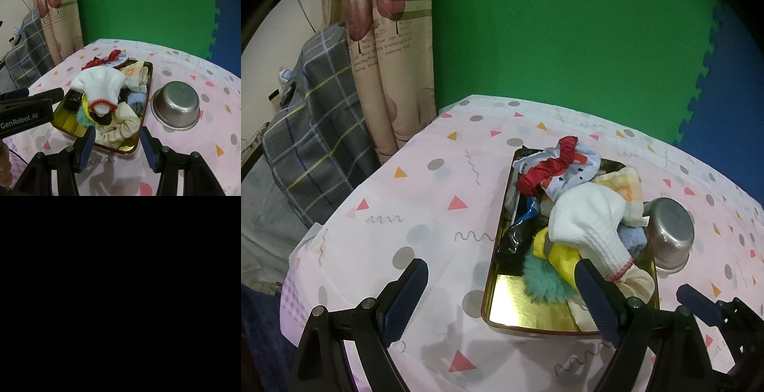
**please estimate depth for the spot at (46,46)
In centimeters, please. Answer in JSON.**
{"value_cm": 62.9}

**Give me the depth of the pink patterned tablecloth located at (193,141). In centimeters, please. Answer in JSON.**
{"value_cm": 17.1}

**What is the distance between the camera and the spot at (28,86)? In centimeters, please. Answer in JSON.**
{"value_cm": 59.8}

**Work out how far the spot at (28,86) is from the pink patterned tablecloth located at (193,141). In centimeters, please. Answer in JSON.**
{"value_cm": 97.2}

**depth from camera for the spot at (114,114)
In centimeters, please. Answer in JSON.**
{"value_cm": 18.4}

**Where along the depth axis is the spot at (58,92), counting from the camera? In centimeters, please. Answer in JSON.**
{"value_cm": 12.5}

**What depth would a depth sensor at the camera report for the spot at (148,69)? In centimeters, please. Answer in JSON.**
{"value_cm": 26.9}

